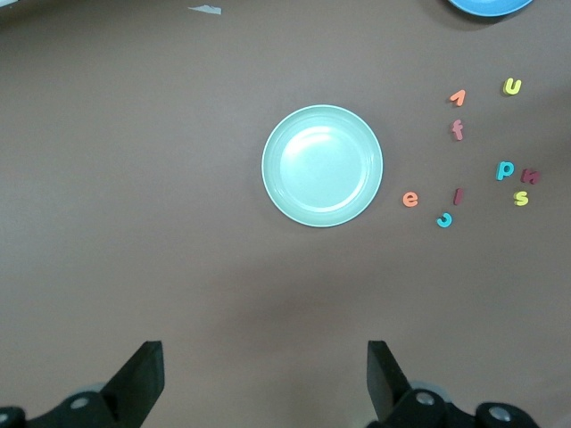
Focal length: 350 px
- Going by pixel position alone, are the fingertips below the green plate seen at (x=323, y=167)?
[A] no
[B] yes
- [B] yes
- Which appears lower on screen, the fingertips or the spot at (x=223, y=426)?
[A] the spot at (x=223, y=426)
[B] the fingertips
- [A] the spot at (x=223, y=426)
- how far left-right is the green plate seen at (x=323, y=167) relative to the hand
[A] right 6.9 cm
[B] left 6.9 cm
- [A] right 6.9 cm
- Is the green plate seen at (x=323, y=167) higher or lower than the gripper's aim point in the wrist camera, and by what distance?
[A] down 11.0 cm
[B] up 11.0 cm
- [B] up 11.0 cm
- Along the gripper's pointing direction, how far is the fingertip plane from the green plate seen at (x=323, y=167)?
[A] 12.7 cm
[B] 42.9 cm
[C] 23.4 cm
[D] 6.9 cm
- [B] 42.9 cm
